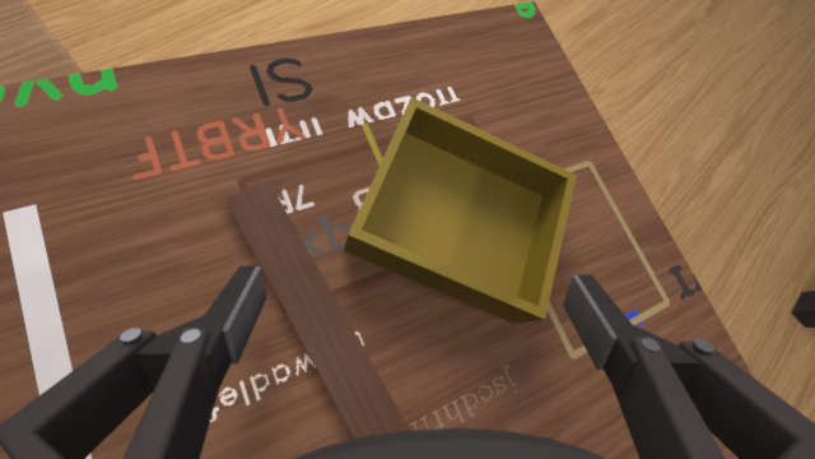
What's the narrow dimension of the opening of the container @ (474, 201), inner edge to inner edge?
6 centimeters.
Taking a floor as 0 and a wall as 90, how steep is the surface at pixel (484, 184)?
0 deg.
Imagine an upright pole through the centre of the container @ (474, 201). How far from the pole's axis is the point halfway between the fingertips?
4 centimeters.
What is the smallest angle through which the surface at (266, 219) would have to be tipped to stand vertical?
90 deg.
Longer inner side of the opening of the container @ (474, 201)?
7 centimeters.
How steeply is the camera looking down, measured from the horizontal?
68 deg.
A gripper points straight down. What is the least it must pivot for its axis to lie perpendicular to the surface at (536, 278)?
90 deg.
